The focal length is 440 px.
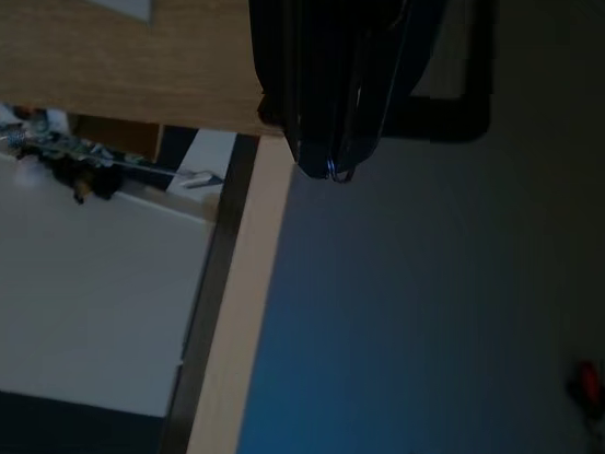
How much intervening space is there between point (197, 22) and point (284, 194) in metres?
0.165

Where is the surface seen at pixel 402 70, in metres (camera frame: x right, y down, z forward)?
(0.016, -0.026, 0.071)

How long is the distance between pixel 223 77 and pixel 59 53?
0.140 meters

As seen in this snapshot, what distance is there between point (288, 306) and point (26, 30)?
12.18 inches

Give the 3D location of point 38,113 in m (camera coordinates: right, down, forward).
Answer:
(-0.907, -0.391, 1.459)

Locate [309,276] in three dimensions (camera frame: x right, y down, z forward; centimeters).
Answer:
(0.6, 4.4, 39.4)

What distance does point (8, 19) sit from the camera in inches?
12.95

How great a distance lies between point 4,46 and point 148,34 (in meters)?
0.139

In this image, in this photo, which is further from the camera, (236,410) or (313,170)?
(236,410)

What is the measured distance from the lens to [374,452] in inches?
14.69

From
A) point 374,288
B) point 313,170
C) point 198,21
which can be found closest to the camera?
point 313,170

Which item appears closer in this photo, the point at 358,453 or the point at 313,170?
the point at 313,170

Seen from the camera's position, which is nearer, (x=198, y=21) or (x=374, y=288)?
(x=198, y=21)

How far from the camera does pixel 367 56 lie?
0.068 m

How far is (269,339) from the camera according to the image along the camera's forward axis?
1.185 ft

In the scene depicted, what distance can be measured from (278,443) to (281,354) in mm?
67

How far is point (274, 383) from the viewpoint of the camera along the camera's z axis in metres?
0.351

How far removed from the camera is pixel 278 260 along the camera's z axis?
0.385 m

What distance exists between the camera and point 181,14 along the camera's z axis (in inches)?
11.98

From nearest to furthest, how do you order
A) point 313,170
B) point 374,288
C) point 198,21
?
point 313,170
point 198,21
point 374,288

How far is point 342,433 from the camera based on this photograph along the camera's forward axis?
0.365 meters

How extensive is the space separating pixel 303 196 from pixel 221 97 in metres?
0.117

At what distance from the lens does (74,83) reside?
390 mm
